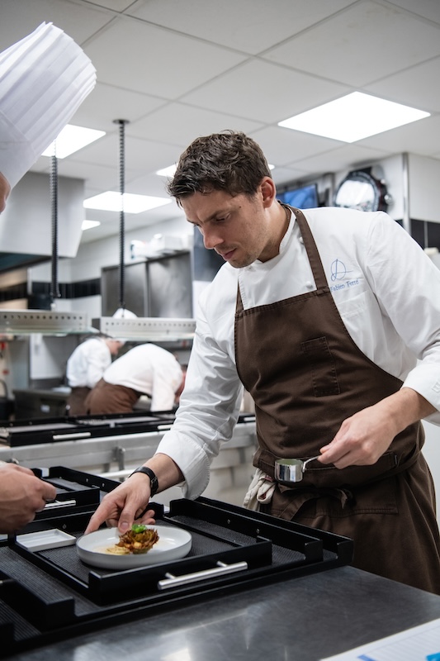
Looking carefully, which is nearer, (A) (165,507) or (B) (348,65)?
(A) (165,507)

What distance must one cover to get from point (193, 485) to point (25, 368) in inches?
279

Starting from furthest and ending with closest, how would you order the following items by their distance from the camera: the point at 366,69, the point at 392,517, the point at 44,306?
the point at 44,306 → the point at 366,69 → the point at 392,517

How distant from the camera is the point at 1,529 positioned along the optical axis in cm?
114

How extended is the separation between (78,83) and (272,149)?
11.4 feet

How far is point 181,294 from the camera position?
21.8 feet

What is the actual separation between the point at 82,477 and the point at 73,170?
388 cm

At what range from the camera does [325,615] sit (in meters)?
0.95

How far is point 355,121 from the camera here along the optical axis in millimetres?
4305

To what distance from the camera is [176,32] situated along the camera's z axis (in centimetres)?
301

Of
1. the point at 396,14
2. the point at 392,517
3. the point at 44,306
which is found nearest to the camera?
the point at 392,517

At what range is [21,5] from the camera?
279cm

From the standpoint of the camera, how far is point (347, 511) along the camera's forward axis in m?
1.55

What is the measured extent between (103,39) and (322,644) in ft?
9.52

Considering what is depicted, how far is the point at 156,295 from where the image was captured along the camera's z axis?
7.00 meters

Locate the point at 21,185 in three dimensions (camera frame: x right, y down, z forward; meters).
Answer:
(-1.34, -0.97, 4.41)

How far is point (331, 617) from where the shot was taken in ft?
3.09

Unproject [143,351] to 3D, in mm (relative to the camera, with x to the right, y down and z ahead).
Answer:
(-497, 136, 4250)

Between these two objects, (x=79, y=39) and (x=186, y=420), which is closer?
(x=186, y=420)

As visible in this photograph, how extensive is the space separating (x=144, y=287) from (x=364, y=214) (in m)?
5.65

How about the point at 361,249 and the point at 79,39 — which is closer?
the point at 361,249

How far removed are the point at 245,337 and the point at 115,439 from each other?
1613 millimetres

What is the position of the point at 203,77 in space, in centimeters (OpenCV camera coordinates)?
(-9, -135, 351)
